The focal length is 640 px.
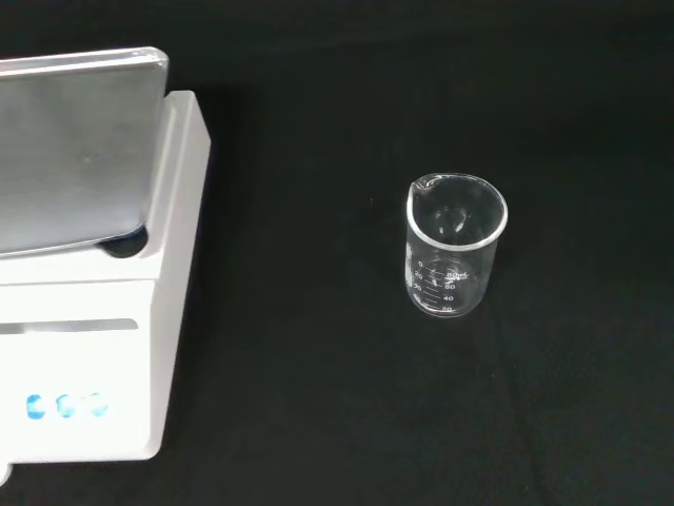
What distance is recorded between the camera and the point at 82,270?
1.176 feet

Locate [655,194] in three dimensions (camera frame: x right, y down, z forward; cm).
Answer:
(21.2, -4.0, 43.6)

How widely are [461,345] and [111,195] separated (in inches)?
8.62

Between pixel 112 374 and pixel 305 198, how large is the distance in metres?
0.179

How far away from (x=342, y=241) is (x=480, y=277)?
103mm

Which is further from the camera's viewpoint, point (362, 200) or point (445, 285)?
point (362, 200)

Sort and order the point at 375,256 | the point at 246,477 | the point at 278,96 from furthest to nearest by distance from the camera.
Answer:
the point at 278,96 → the point at 375,256 → the point at 246,477

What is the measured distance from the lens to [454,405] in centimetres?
35.9

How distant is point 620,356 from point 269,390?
0.202 meters

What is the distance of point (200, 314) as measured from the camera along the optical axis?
15.86 inches

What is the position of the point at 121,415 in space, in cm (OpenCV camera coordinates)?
(-11.4, 8.4, 33.8)

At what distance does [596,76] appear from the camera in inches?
19.89

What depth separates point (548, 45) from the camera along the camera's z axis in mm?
530

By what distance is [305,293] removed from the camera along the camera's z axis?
0.407m

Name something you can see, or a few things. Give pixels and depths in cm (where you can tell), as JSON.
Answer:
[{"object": "beaker", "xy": [454, 247]}, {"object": "scale", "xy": [85, 265], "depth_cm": 36.0}]

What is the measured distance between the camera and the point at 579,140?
46.8cm

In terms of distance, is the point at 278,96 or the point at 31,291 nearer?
the point at 31,291

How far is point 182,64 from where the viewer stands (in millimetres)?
543
